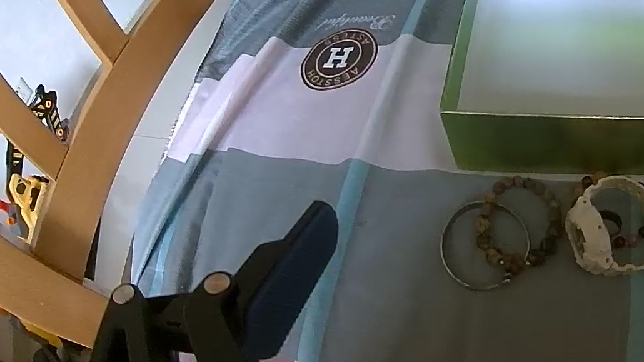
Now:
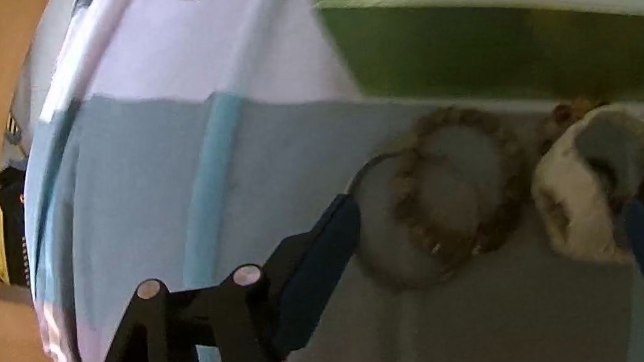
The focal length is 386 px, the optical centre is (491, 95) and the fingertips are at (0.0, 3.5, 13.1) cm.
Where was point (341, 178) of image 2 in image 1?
[440, 219]
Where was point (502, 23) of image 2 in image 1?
[552, 126]
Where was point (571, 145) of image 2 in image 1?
[588, 201]
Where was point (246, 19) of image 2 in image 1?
[372, 112]
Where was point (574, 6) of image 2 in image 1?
[599, 115]
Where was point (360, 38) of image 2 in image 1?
[462, 133]
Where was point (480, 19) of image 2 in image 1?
[535, 125]
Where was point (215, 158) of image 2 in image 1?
[349, 203]
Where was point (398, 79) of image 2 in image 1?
[484, 158]
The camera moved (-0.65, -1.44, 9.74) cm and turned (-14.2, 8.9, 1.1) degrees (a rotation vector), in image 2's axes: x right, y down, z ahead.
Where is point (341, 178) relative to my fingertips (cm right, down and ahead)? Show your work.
Same point in image 1: (440, 219)
Lens distortion: small
Corrected for the turn = (440, 219) rotated by (14.2, -8.9, -1.1) degrees = (382, 123)
Shift in y = 123 - 178 = -55 px
Pixels from centre = 123 - 95 = 28 px
Depth = (focal length * move down - pixels from centre * move ahead) / shift = (386 * (-1.44) - 28 * 9.74) / (-55) = (-555.84 - 272.72) / (-55) = -828.56 / (-55) = 15.1 cm
Right of the camera: about -6.3 cm
Down from the camera: about 3.5 cm
Offset = (right, down, depth) - fingertips = (-6.3, 3.5, 15.1) - (0.0, 3.5, 13.1) = (-6.3, 0.0, 2.0) cm
Between the fingers? no
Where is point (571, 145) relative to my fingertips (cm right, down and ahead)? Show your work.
Same point in image 1: (588, 201)
Lens distortion: too large to triangulate
Depth: about 13.9 cm
Right of the camera = (x - centre x) * depth / focal length = (571 - 491) * 13.9 / 386 = 2.9 cm
Down from the camera = (y - centre y) * depth / focal length = (145 - 95) * 13.9 / 386 = 1.8 cm
Offset = (right, down, depth) - fingertips = (2.9, 1.8, 13.9) - (0.0, 3.5, 13.1) = (2.9, -1.7, 0.8) cm
Between the fingers? maybe
